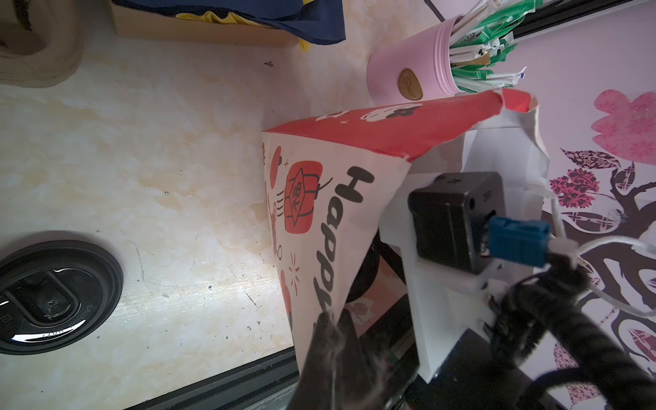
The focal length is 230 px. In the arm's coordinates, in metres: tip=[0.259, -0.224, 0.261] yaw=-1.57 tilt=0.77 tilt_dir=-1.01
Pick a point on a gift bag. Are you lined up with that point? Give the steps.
Gift bag: pixel (315, 208)
Spot straight below the gripper: (201, 224)
Error right in the picture ~ 0.013 m
Error up in the picture ~ 0.042 m
Picture right, in the arm's axes = (cos(yaw), sin(yaw)) = (cos(-1.57), sin(-1.57)) = (0.001, -1.000)
Picture up, in the arm's axes = (-sin(yaw), cos(yaw)) = (1.000, 0.001)
Move = error right * picture right + error up * picture up = 0.013 * (0.001, -1.000) + 0.042 * (1.000, 0.001) = (0.042, -0.013) m
Goal = tip + move = (0.259, -0.224) + (0.042, -0.013) = (0.301, -0.237) m
Length of the move = sqrt(0.042**2 + (-0.013)**2) = 0.044 m
Lined up (within 0.02 m)? 0.044 >= 0.02, so no
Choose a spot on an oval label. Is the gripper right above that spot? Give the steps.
Oval label: pixel (408, 83)
Spot straight below the gripper: (201, 224)
Error right in the picture ~ 0.303 m
Error up in the picture ~ 0.200 m
Picture right, in the arm's axes = (cos(yaw), sin(yaw)) = (cos(-1.57), sin(-1.57)) = (0.001, -1.000)
Picture up, in the arm's axes = (-sin(yaw), cos(yaw)) = (1.000, 0.001)
Move = error right * picture right + error up * picture up = 0.303 * (0.001, -1.000) + 0.200 * (1.000, 0.001) = (0.200, -0.303) m
Goal = tip + move = (0.259, -0.224) + (0.200, -0.303) = (0.459, -0.527) m
Length of the move = sqrt(0.200**2 + (-0.303)**2) = 0.363 m
Lined up (within 0.02 m)? 0.363 >= 0.02, so no
